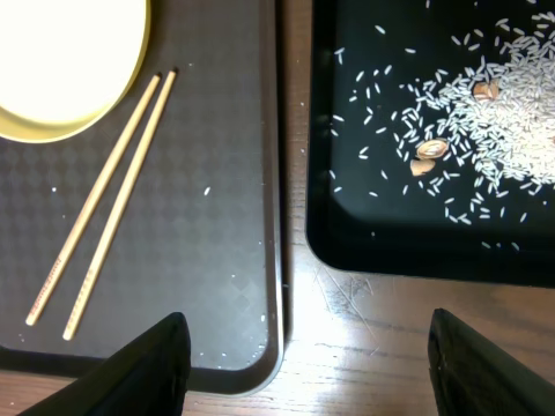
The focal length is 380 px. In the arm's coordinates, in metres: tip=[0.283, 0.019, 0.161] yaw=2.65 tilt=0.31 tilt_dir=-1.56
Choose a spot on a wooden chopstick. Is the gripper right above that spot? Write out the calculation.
Wooden chopstick: pixel (105, 173)
Going straight down, the gripper lands at: (340, 218)
Error right in the image: about -0.177 m
Error up in the image: about 0.028 m
Image right, in the arm's axes = (cos(yaw), sin(yaw)) = (cos(2.65), sin(2.65)) = (-0.882, 0.472)
Image up, in the arm's axes = (-sin(yaw), cos(yaw)) = (-0.472, -0.882)
Move = error right * image right + error up * image up = -0.177 * (-0.882, 0.472) + 0.028 * (-0.472, -0.882) = (0.143, -0.108) m
Goal = tip + move = (0.283, 0.019) + (0.143, -0.108) = (0.426, -0.089) m
Length of the move = sqrt(0.143^2 + (-0.108)^2) = 0.179 m
Lined up (within 0.02 m)? 0.179 >= 0.02, so no
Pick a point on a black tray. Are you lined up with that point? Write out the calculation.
Black tray: pixel (386, 235)
Going straight down, the gripper lands at: (340, 218)
Error right in the image: about 0.033 m
Error up in the image: about -0.011 m
Image right, in the arm's axes = (cos(yaw), sin(yaw)) = (cos(2.65), sin(2.65)) = (-0.882, 0.472)
Image up, in the arm's axes = (-sin(yaw), cos(yaw)) = (-0.472, -0.882)
Move = error right * image right + error up * image up = 0.033 * (-0.882, 0.472) + (-0.011) * (-0.472, -0.882) = (-0.024, 0.025) m
Goal = tip + move = (0.283, 0.019) + (-0.024, 0.025) = (0.259, 0.044) m
Length of the move = sqrt((-0.024)^2 + 0.025^2) = 0.035 m
Lined up (within 0.02 m)? 0.035 >= 0.02, so no
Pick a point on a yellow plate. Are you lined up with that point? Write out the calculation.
Yellow plate: pixel (39, 58)
Going straight down, the gripper lands at: (340, 218)
Error right in the image: about -0.221 m
Error up in the image: about 0.113 m
Image right, in the arm's axes = (cos(yaw), sin(yaw)) = (cos(2.65), sin(2.65)) = (-0.882, 0.472)
Image up, in the arm's axes = (-sin(yaw), cos(yaw)) = (-0.472, -0.882)
Move = error right * image right + error up * image up = -0.221 * (-0.882, 0.472) + 0.113 * (-0.472, -0.882) = (0.142, -0.204) m
Goal = tip + move = (0.283, 0.019) + (0.142, -0.204) = (0.425, -0.185) m
Length of the move = sqrt(0.142^2 + (-0.204)^2) = 0.249 m
Lined up (within 0.02 m)? 0.249 >= 0.02, so no
